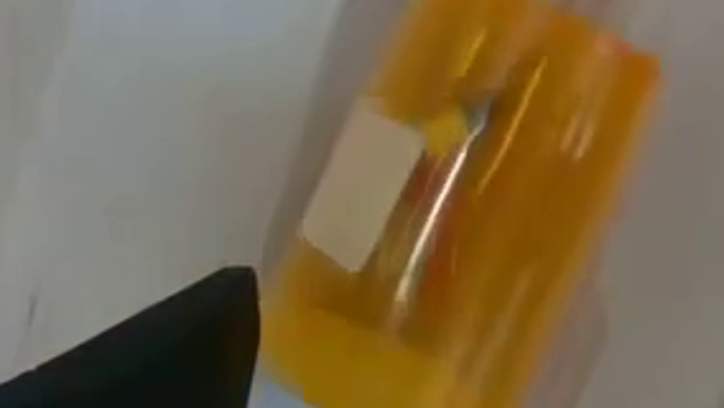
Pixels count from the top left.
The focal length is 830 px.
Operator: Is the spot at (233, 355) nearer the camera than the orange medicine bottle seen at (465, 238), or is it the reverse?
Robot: The spot at (233, 355).
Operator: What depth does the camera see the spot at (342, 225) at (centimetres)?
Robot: Around 12.6 centimetres.
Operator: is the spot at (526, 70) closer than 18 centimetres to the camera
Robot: yes
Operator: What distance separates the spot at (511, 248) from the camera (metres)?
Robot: It's about 0.126 metres away.
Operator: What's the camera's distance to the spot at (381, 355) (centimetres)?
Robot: About 12.4 centimetres.
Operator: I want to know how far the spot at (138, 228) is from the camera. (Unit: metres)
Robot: Around 0.150 metres.
